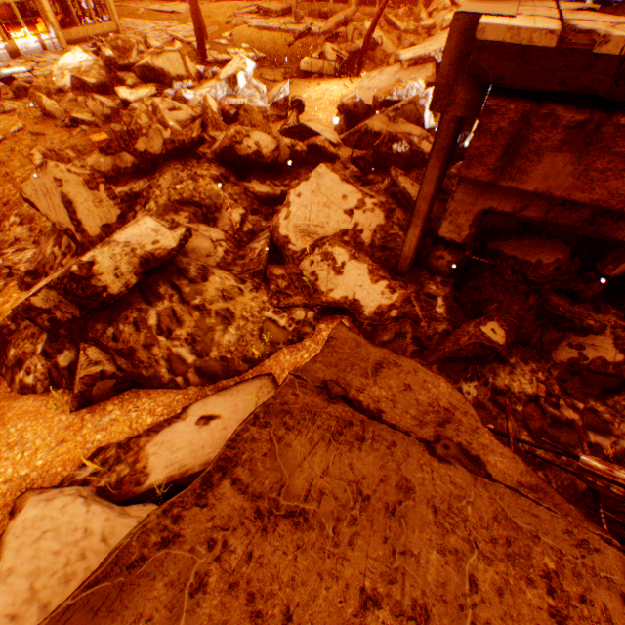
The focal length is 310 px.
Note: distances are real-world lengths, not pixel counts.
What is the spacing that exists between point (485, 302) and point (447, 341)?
963 mm

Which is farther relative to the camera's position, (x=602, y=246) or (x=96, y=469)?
(x=602, y=246)

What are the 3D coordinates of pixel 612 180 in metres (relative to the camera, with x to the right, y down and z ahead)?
(2.42, -1.07, 2.52)

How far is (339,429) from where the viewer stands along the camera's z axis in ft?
7.39

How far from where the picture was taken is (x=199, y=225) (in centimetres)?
538

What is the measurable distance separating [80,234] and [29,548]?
166 inches

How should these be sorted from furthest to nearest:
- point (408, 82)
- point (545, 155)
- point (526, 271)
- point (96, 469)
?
point (408, 82) → point (526, 271) → point (96, 469) → point (545, 155)

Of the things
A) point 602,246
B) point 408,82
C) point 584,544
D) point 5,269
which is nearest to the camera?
point 584,544

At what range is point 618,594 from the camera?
65.9 inches

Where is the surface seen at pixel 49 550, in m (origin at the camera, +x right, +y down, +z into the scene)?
(-1.82, 1.64, 2.16)

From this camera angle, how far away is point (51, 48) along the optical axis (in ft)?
66.3

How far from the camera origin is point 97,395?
347cm

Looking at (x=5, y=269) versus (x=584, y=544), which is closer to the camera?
(x=584, y=544)

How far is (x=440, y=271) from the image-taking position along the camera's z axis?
4297mm

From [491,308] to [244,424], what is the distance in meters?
3.43

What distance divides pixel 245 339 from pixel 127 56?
15.8 meters

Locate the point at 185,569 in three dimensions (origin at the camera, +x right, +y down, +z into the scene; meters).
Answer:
(-0.56, 1.13, 1.38)

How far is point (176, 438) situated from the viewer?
3.27 m

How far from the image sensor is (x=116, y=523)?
232cm

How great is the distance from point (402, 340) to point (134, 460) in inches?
127

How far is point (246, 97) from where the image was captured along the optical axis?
10.7 meters

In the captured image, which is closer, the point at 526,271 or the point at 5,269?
the point at 526,271

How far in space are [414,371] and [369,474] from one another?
4.07 feet
